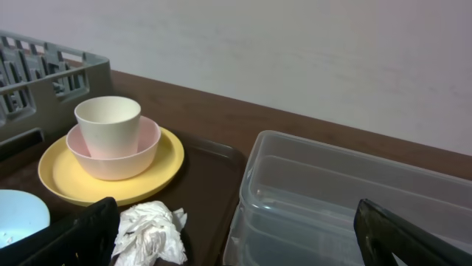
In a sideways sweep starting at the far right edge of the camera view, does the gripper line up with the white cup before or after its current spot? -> after
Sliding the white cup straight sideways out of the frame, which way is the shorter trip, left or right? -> left
